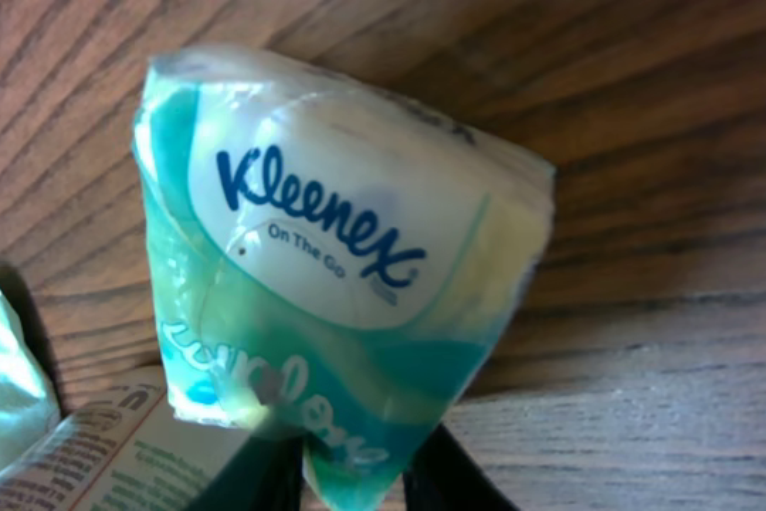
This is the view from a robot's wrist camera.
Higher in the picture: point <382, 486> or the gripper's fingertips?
the gripper's fingertips
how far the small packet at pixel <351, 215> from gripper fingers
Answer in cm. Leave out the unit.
5.3
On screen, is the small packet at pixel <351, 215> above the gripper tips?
yes
